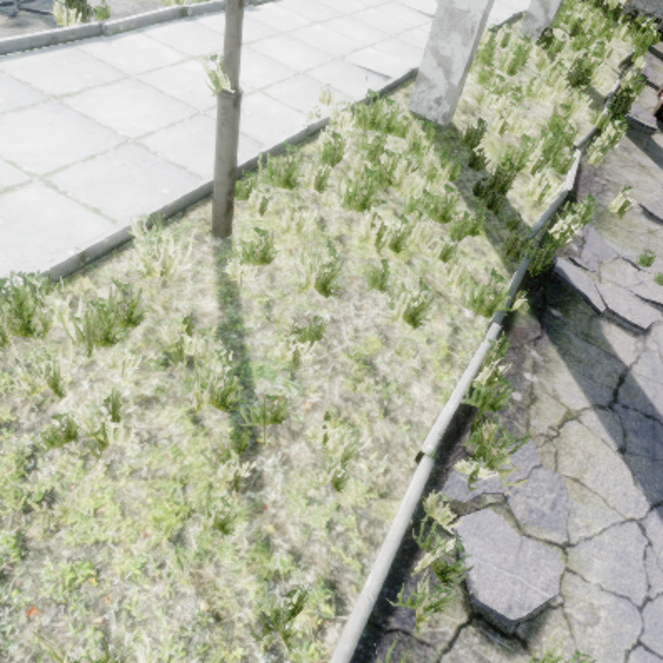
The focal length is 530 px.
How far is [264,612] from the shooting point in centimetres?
294

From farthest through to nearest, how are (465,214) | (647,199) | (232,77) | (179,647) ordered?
(647,199), (465,214), (232,77), (179,647)

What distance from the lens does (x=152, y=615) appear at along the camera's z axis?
287 centimetres

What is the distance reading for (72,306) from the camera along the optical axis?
402cm

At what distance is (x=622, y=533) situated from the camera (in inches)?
138

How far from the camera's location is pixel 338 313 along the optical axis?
4.41m

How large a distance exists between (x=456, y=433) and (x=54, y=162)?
4.21 meters

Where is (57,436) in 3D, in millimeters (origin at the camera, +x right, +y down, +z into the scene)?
(-1473, 556, 3265)

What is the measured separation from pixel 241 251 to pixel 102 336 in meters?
1.37

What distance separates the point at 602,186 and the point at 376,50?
4.36 m

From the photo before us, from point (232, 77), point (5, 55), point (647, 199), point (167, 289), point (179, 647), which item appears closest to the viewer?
point (179, 647)

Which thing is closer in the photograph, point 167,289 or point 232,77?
point 232,77

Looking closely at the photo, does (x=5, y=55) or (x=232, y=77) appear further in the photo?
(x=5, y=55)

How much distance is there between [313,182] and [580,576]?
13.6 feet

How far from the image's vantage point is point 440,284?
192 inches

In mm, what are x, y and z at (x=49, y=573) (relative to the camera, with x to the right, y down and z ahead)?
(-1330, 1150, 2936)

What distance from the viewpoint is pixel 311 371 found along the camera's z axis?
3.98 metres

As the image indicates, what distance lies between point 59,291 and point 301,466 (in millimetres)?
2155

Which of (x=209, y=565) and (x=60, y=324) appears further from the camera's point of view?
(x=60, y=324)

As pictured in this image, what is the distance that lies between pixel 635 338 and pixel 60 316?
188 inches

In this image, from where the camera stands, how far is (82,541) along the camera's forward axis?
305cm

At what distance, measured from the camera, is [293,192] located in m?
5.41

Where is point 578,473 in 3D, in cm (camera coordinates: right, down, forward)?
(180, 102, 375)
